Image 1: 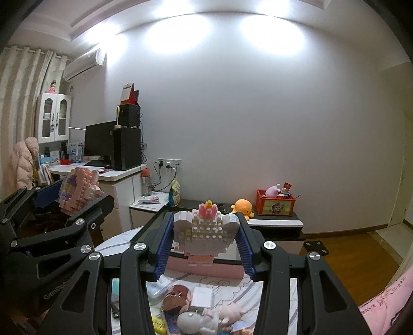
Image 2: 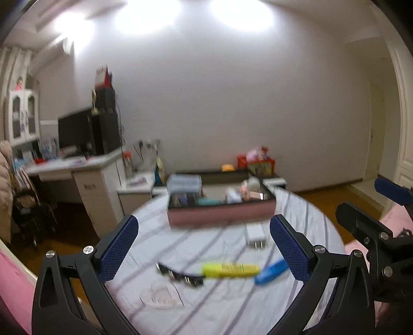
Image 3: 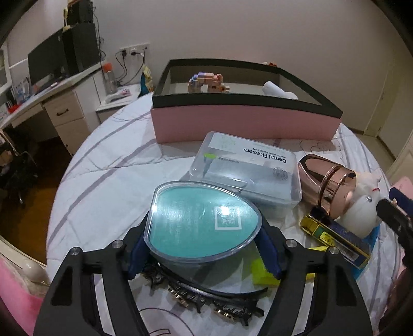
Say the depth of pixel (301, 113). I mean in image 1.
About 1.21 m.
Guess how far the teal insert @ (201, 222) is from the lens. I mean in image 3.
About 0.09 m.
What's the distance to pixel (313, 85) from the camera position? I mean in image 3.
About 1.22 m.
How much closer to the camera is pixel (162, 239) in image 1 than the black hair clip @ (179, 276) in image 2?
0.15 m.
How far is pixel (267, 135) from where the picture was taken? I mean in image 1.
About 1.31 m.
